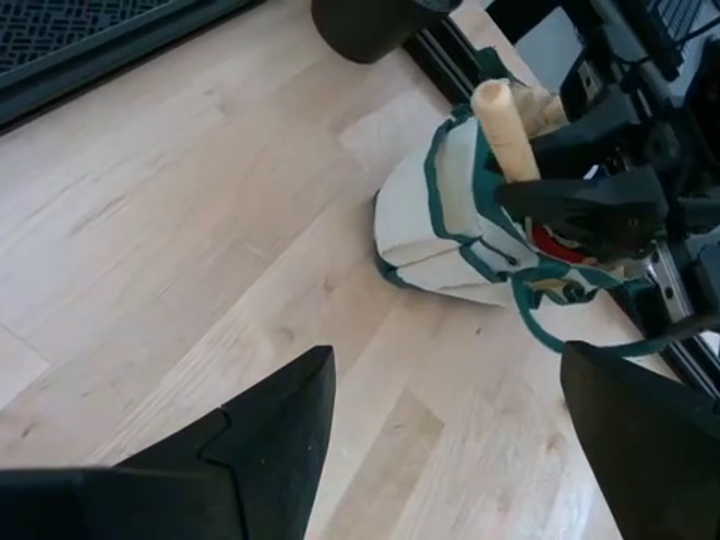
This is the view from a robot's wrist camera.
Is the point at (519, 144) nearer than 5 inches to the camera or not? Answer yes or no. no
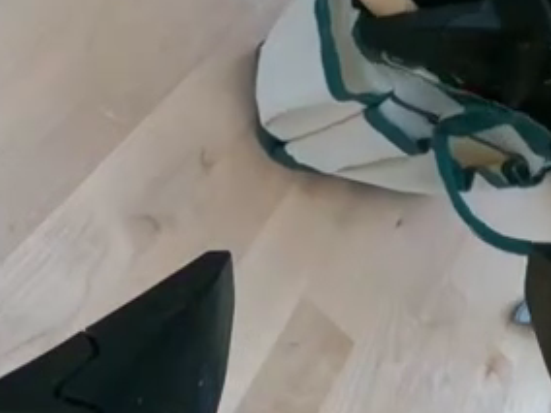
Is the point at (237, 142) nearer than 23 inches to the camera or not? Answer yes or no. yes
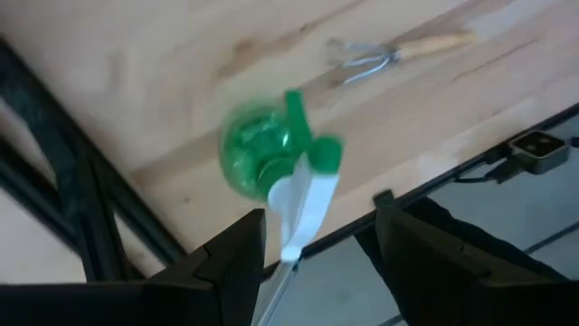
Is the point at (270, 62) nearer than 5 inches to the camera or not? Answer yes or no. no
